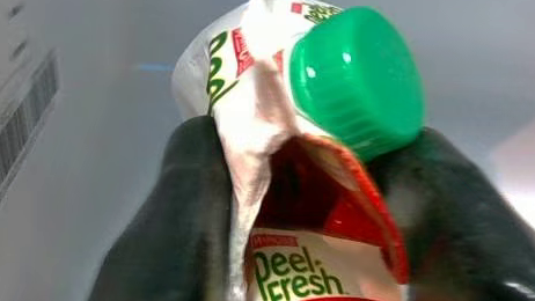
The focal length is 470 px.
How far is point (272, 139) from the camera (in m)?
0.07
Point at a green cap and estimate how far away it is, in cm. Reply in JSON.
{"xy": [357, 78], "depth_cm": 7.1}
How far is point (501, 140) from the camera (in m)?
0.25
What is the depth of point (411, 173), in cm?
7.7
